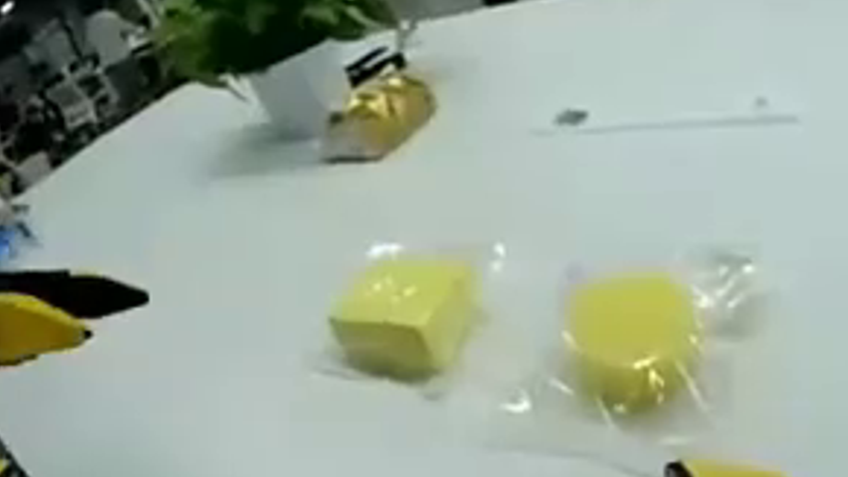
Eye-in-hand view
[request] Direction check: does moving the yellow silicone block near (404, 314) to the potted plant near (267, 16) mean going left or right in the image?
[reply] left
[request] If the gripper picked up the yellow silicone block near (404, 314), would it bring it closer to the camera or farther from the camera to place it at the potted plant?
[reply] farther
[request] With the yellow silicone block near (404, 314) as the fixed target, is the potted plant moved down or up in the image?
[reply] down
[request] In camera-relative terms, what left/right, up/down and forward/back movement carries the gold foil packet near (390, 109) to the position of the potted plant near (267, 16)? Give it in m.
[reply] left by 0.168 / up by 0.156 / forward by 0.103
[request] With the gripper camera view in mind, would the yellow silicone block near (404, 314) be wider than 0.08 m? (yes/no)
[reply] Yes.
